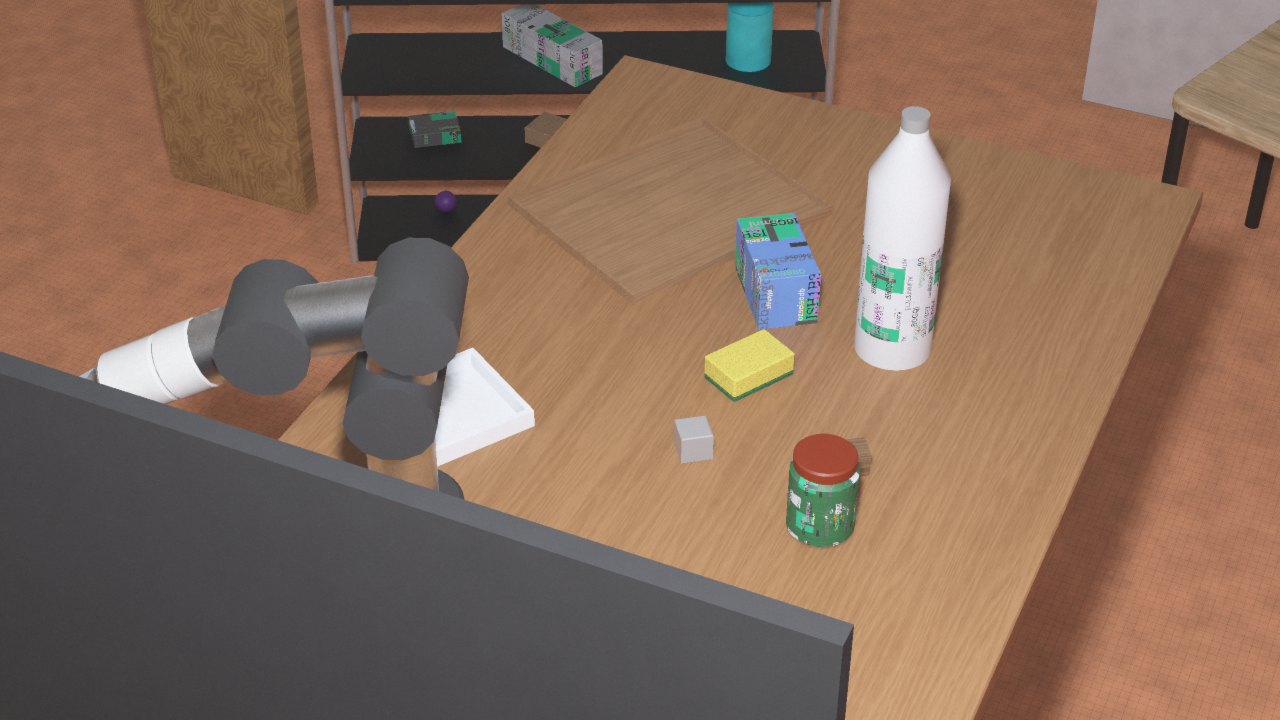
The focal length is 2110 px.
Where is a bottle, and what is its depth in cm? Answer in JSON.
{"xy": [902, 248], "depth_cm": 227.0}
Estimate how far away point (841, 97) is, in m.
4.523
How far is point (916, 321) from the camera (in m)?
2.335
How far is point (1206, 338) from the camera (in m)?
3.872
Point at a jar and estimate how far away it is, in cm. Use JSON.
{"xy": [823, 490], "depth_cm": 209.5}
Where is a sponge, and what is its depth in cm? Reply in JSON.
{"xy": [749, 365], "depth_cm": 232.9}
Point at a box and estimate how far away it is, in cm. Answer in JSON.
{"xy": [777, 271], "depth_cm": 240.0}
